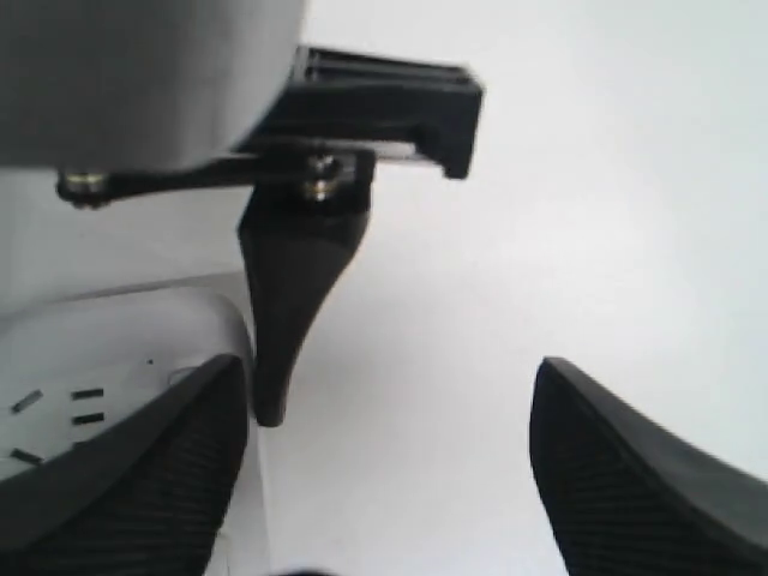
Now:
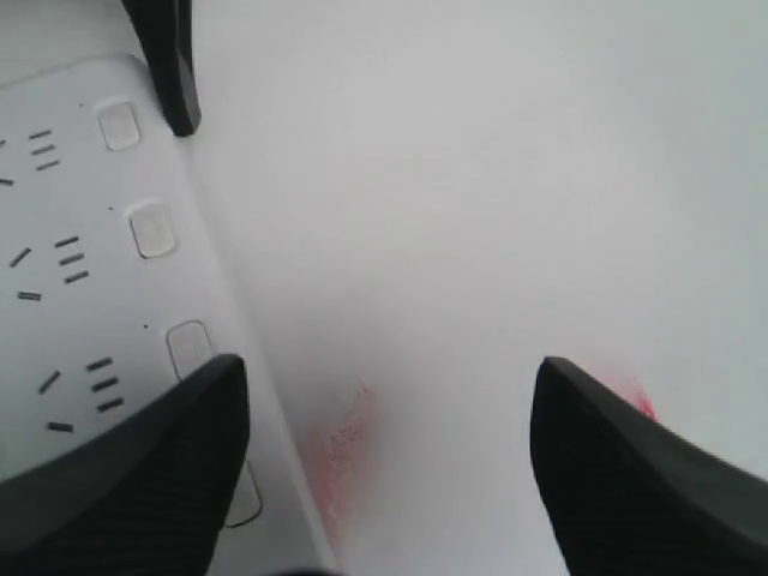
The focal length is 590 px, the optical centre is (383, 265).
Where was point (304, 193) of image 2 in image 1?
[391, 501]
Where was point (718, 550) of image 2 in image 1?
on the gripper
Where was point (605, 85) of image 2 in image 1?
[762, 433]
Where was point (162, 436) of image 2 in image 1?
on the gripper
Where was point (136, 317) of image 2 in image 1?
out of view
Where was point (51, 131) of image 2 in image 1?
[106, 394]
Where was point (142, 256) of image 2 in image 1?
out of view
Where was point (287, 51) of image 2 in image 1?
[402, 295]
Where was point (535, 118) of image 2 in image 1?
hidden
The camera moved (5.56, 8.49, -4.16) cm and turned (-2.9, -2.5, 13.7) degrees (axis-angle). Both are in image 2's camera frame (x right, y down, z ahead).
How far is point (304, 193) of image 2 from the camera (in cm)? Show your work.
Match in image 1: (391, 501)
Lens distortion: small
Without the rotation = (391, 501) rotated by (2.9, 2.5, -13.7) degrees = (468, 457)
Parallax in y = 457 - 193 = 264 px
Pixels from centre = 457 - 265 = 192 px
Depth = (focal length * move down - pixels from centre * move ahead) / parallax = (590 * 8.49 - 192 * (-4.16)) / 264 = (5009.1 - (-798.72)) / 264 = 5807.82 / 264 = 22.0 cm
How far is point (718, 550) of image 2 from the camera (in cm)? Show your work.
Match in image 1: it moves with the camera, so can't triangulate
Estimated depth: about 5.8 cm
